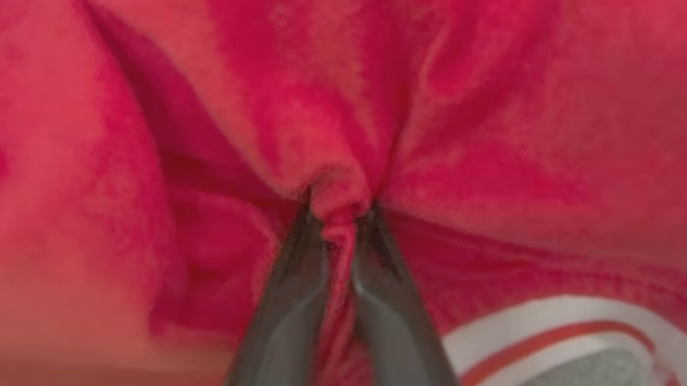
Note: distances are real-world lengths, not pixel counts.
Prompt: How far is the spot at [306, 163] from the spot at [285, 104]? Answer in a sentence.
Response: The distance of the spot at [306, 163] from the spot at [285, 104] is about 1.4 cm.

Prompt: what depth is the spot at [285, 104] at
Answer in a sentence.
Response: From the lens, the spot at [285, 104] is about 9.5 cm away.

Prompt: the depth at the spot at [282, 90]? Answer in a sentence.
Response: The photo places the spot at [282, 90] at a depth of 9.5 cm.

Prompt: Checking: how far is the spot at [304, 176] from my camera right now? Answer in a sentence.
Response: The z-distance from the camera to the spot at [304, 176] is 9.3 cm.

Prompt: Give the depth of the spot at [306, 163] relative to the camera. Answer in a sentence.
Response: The distance from the camera to the spot at [306, 163] comes out to 9.3 cm.

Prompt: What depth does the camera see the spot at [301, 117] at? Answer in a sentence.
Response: Relative to the camera, the spot at [301, 117] sits at a depth of 9.6 cm.

